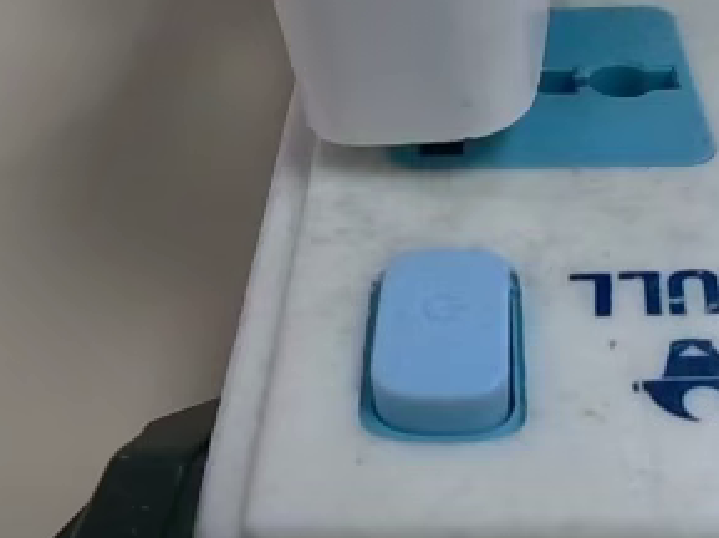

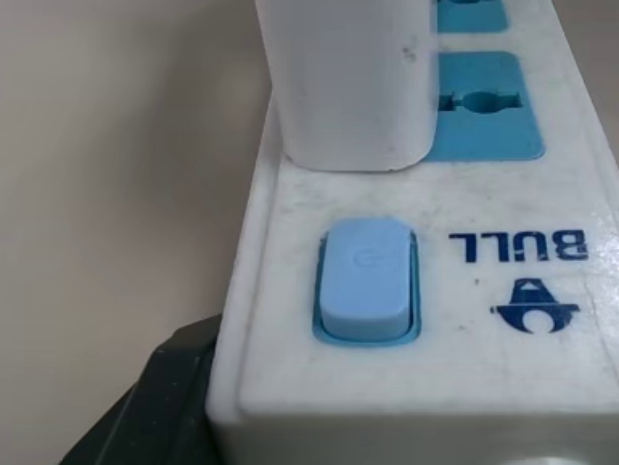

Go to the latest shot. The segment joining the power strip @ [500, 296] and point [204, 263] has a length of 6.8 centimeters.
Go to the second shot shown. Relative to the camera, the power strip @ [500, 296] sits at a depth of 7.6 centimeters.
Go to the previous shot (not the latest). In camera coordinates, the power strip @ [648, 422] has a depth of 7.2 centimeters.
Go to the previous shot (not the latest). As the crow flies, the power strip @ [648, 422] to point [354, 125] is 4.0 centimeters.
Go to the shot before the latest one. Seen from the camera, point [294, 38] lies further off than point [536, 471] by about 2.1 centimeters.
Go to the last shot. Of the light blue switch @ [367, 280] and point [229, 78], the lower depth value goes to the light blue switch @ [367, 280].
